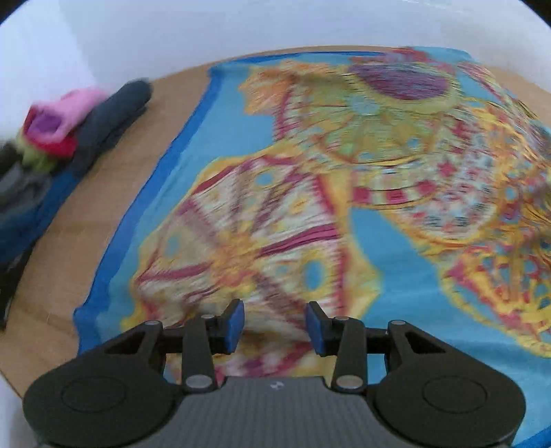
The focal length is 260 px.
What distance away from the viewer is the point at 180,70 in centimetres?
57.1

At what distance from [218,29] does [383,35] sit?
420mm

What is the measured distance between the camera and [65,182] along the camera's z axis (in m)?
0.368

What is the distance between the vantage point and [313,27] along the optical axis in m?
0.465

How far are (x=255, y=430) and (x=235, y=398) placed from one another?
0.011 meters

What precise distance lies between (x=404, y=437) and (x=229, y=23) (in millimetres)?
737

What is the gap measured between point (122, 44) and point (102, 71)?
116 mm

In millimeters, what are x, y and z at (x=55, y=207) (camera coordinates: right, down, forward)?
(-410, -65, 353)

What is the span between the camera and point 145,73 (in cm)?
56.3

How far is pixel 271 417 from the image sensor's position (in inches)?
1.90

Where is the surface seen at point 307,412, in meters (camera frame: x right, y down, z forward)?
(0.008, 0.039, 0.050)

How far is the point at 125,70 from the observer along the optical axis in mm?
542

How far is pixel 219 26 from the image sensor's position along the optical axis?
1.538 feet

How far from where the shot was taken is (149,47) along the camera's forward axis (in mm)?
498
